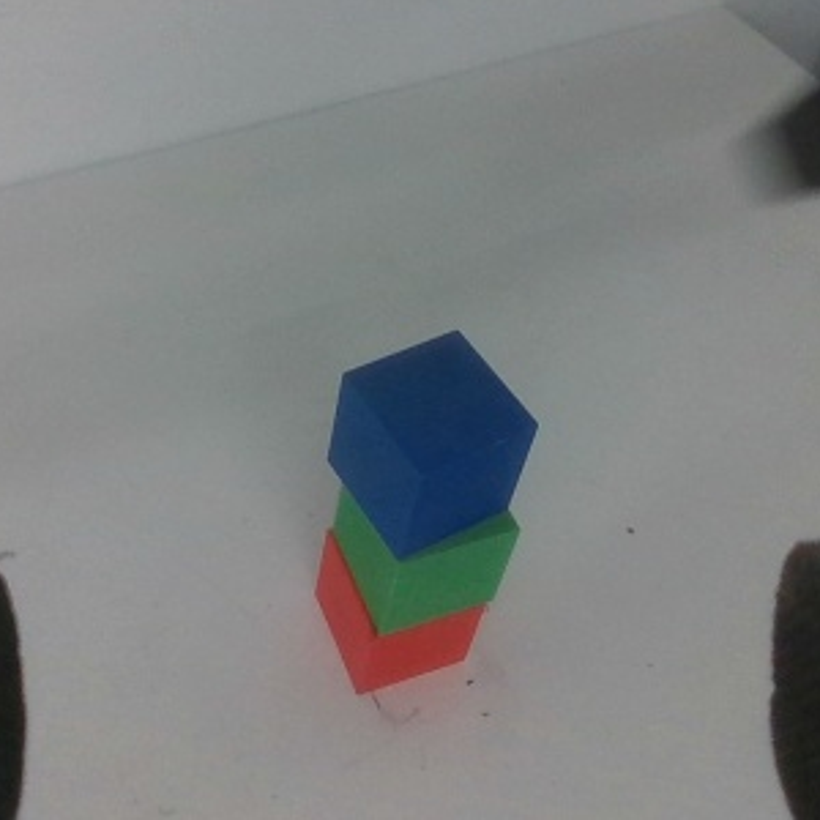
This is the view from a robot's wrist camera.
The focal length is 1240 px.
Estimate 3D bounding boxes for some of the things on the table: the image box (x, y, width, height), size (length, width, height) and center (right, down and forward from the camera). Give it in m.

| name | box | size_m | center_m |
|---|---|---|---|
| red cube | [317, 530, 167, 164] | [0.069, 0.034, 0.042] | [-0.013, 0.094, 0.518] |

